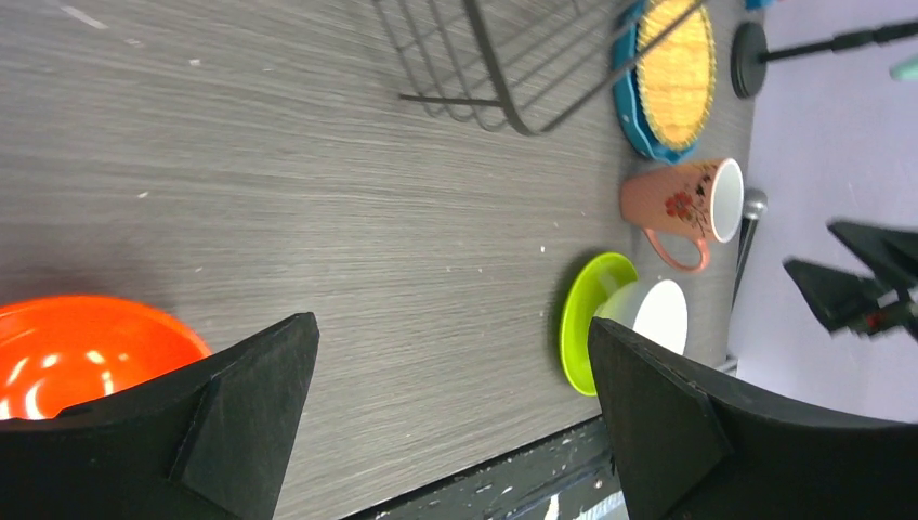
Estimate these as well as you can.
Between the lime green plate at [606, 273] and the orange bowl at [87, 346], which object is the farther one from the gripper's fingertips?
Answer: The lime green plate
Looking at the picture, is the white bowl at [645, 306] to the right or to the left of the fingertips?
Answer: Right
Answer farther or closer: relative to the camera, which way must the orange bowl at [87, 346] move to reach the white bowl at [645, 306]?
Answer: Farther
